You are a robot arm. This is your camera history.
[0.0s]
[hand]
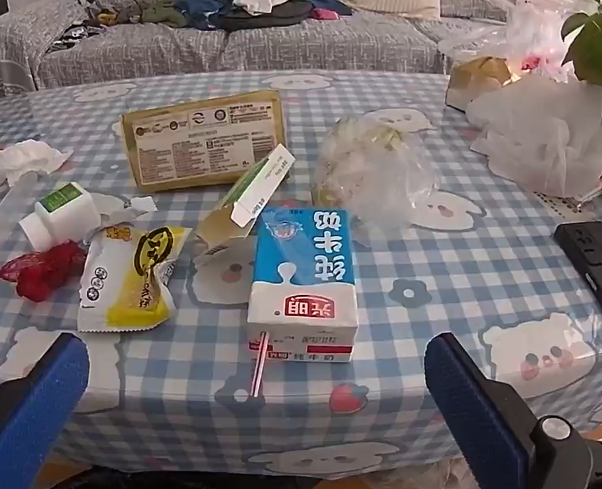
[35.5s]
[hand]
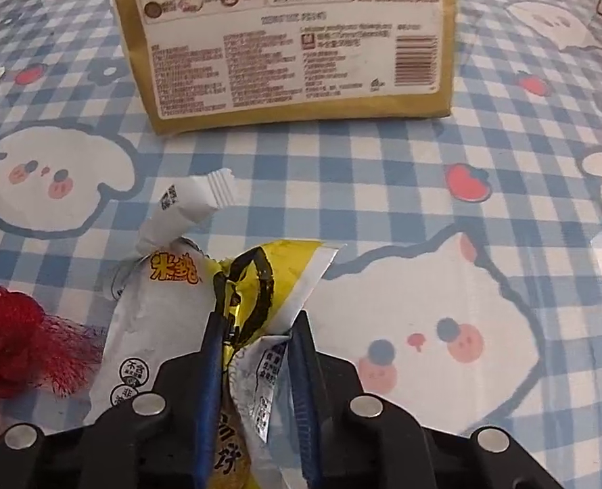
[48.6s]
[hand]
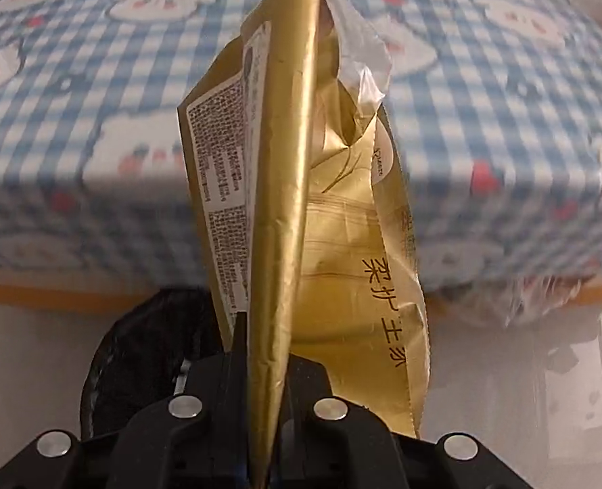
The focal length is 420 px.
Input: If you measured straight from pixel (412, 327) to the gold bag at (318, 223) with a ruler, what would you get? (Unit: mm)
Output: Estimated: 45 mm.
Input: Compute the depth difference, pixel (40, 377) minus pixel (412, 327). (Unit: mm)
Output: It's 474 mm deeper.
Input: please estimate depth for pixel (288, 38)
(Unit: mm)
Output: The camera is 78 mm from pixel (288, 38).
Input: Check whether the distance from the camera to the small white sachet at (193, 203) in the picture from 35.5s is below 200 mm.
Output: yes
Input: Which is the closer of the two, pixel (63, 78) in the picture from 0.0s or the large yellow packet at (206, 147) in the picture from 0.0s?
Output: The large yellow packet at (206, 147) in the picture from 0.0s.
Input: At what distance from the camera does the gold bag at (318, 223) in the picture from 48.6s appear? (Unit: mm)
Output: Estimated at 120 mm.
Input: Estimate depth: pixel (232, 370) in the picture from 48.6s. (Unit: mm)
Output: 92 mm.
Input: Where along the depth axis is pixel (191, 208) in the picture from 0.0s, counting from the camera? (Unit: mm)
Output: Pixel (191, 208) in the picture from 0.0s sits about 380 mm away.
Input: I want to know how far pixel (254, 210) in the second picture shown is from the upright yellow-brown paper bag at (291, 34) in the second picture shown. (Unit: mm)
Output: Just about 78 mm.
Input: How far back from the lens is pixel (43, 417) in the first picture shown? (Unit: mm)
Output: Approximately 76 mm.
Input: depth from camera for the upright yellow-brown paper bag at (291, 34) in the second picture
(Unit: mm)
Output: Estimated at 163 mm.
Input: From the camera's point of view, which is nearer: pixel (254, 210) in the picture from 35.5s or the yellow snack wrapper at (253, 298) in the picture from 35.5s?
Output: The yellow snack wrapper at (253, 298) in the picture from 35.5s is closest.
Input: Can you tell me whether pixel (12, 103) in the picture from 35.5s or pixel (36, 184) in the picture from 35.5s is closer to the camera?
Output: Pixel (36, 184) in the picture from 35.5s sits closer.
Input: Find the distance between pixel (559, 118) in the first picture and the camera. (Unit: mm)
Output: 423 mm from the camera.
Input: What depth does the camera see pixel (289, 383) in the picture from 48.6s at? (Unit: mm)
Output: Maybe 91 mm.
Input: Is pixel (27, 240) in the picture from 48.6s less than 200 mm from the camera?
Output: no
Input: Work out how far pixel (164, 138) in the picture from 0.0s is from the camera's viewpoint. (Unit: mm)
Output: About 372 mm.
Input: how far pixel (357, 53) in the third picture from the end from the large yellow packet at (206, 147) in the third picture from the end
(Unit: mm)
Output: 919 mm or so.
